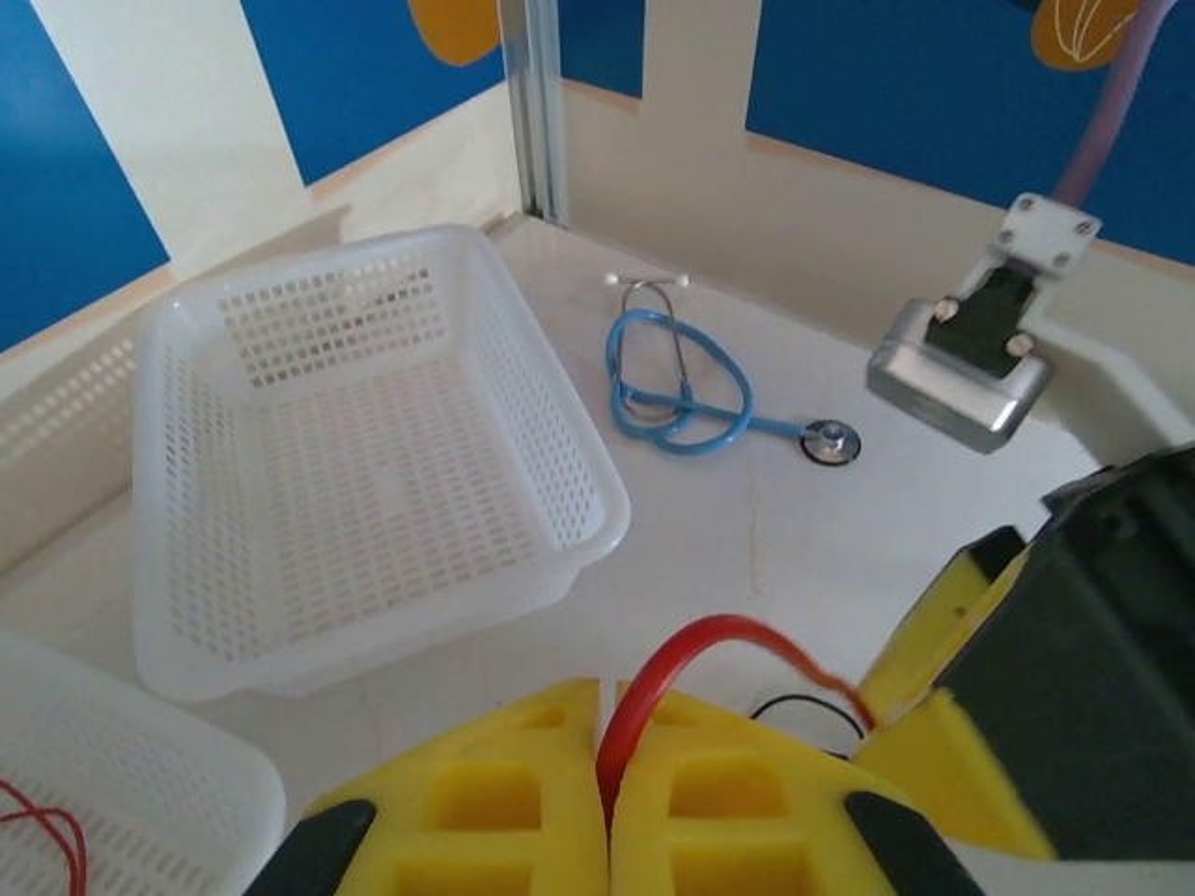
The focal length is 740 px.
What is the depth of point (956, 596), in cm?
22.7
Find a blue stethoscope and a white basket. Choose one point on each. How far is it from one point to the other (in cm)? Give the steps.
Blue stethoscope: pixel (831, 443), depth ~ 56.8 cm
White basket: pixel (376, 476), depth ~ 55.6 cm
Offset in the image plane ~ 35.0 cm
Depth offset = 56.8 - 55.6 = 1.2 cm
Distance = sqrt(offset in the image plane**2 + depth offset**2) = sqrt(35.0**2 + 1.2**2) = 35.0 cm
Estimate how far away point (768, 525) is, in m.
0.527
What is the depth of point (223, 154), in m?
0.535
